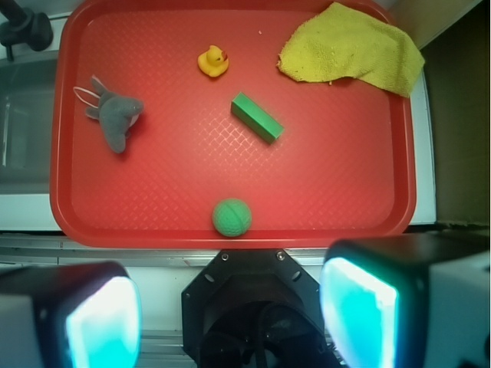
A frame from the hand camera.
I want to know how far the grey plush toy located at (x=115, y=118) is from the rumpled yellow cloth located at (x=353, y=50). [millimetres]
They're about 264 mm apart.

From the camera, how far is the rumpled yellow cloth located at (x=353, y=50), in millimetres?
About 269 mm from the camera.

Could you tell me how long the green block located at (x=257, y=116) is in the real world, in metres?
It measures roughly 0.060 m.

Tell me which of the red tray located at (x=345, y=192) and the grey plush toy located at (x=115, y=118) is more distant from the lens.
The red tray lies farther out.

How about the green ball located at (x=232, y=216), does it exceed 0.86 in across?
yes

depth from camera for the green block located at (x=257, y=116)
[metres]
0.256 m or so.

